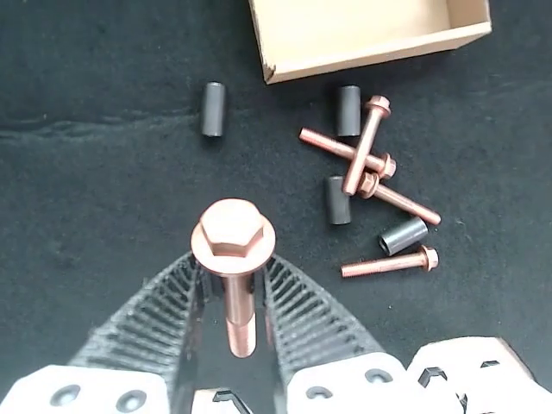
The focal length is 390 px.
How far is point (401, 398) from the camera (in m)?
0.07
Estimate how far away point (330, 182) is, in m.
0.29
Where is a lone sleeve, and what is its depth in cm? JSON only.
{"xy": [212, 109], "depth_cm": 27.4}
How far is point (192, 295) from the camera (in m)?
0.10
